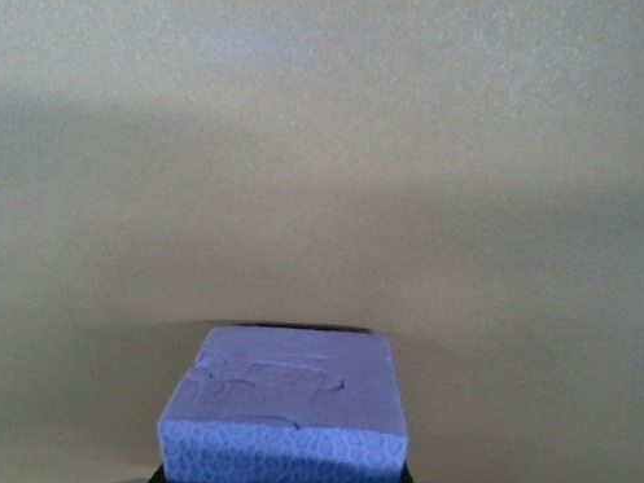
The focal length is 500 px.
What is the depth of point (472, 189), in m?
0.161
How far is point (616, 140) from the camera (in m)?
0.156
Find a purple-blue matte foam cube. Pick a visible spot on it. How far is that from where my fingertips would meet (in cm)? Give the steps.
Where the fingertips would meet: at (290, 472), depth ≈ 16.4 cm
Purple-blue matte foam cube: at (284, 429), depth ≈ 11.6 cm
Forward = object depth - fingertip depth = 11.6 - 16.4 = -4.8 cm
Right of the fingertips ≈ 0.2 cm
Down from the fingertips ≈ -2.8 cm
Distance = sqrt(forward^2 + right^2 + down^2) = sqrt((-4.8)^2 + 0.2^2 + (-2.8)^2) = 5.6 cm
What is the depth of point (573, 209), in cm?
16.3
